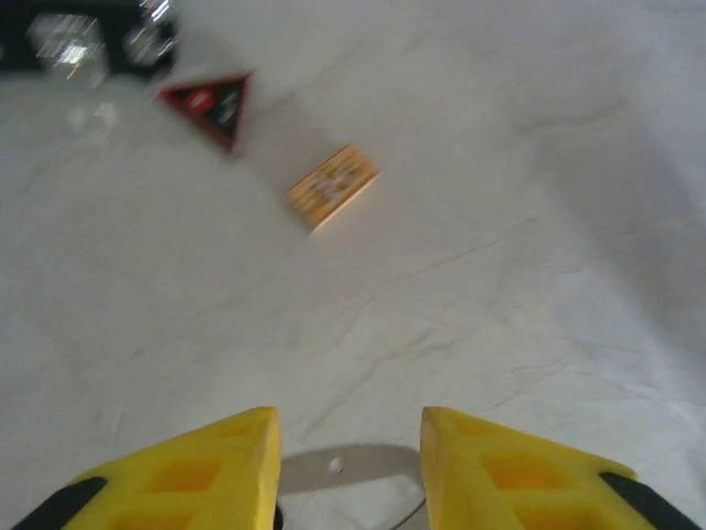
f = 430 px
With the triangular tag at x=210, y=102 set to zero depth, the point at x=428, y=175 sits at forty-nine millimetres.
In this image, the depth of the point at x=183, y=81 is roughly two hundred sixty-eight millimetres.
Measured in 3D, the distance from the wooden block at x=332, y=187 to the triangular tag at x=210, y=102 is ninety-two millimetres.
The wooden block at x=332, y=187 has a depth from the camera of two hundred sixty-nine millimetres.
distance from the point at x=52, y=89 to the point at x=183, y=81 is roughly seventy-two millimetres
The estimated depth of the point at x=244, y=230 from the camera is two hundred fifty-eight millimetres.
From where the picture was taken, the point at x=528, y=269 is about three hundred nineteen millimetres away.
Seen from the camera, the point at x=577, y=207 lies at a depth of three hundred fifty-five millimetres.
